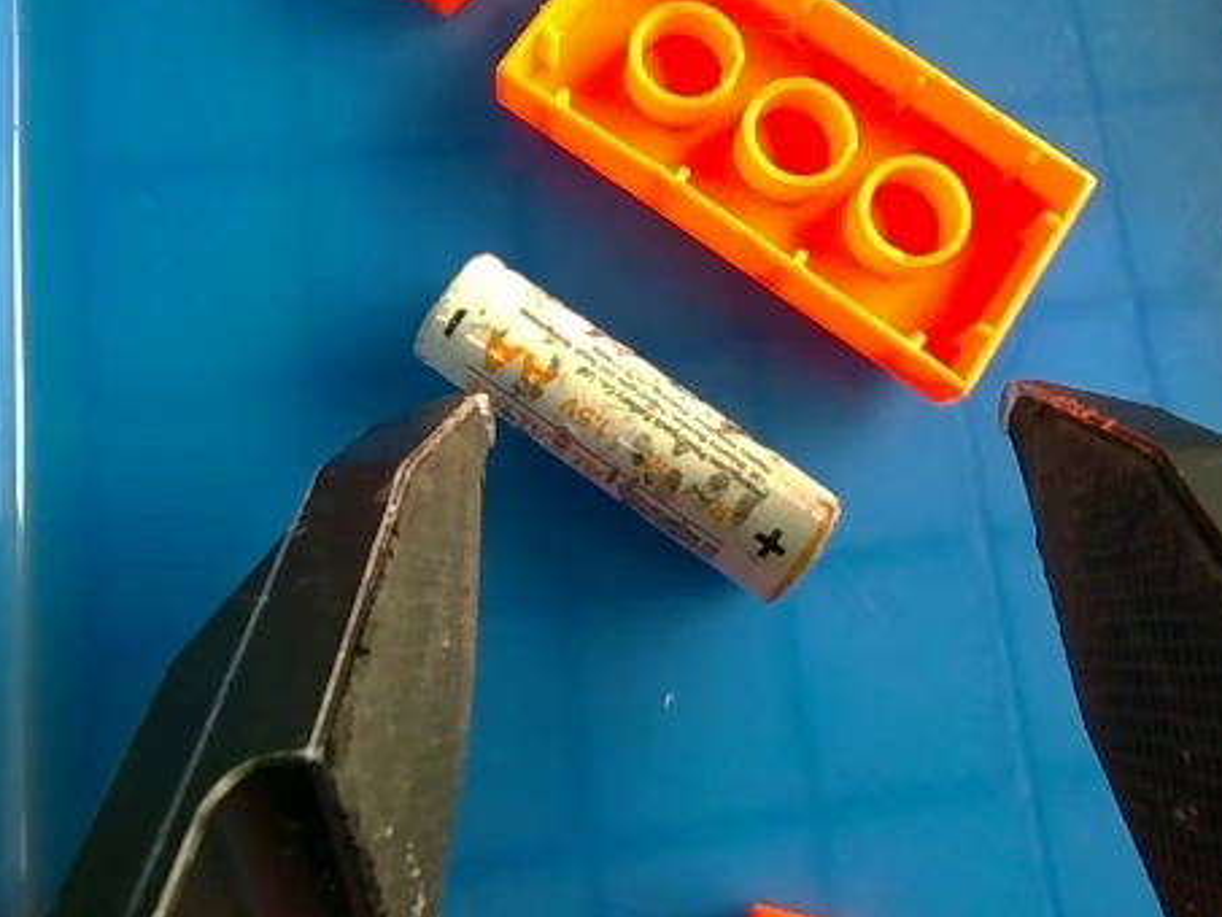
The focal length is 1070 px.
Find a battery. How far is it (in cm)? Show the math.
Pixel: (648, 443)
Edge pixels: (440, 297), (816, 559)
Size in the image = sqrt((816 - 440)^2 + (559 - 297)^2) = 458 px
Real size ≈ 4.8 cm
Distance from the camera = focal length * real size / size in the image = 1070 * 4.8 / 458 = 11.2 cm
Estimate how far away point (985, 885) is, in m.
0.119
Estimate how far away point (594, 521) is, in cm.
12.3
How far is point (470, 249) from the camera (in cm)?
12.7
